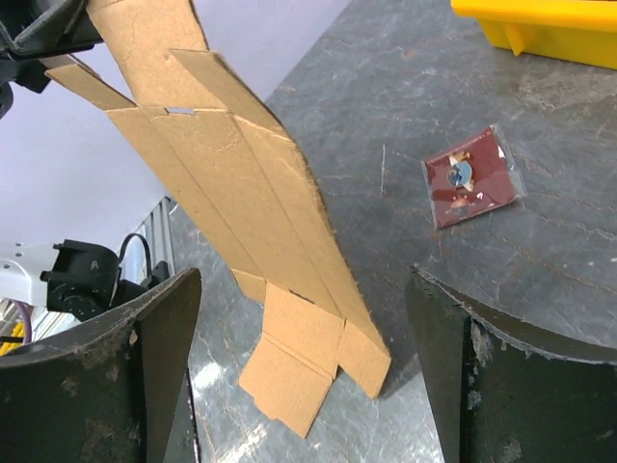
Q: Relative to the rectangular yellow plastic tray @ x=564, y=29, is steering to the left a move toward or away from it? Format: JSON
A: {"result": "away from"}
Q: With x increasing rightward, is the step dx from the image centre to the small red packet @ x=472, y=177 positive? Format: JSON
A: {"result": "yes"}
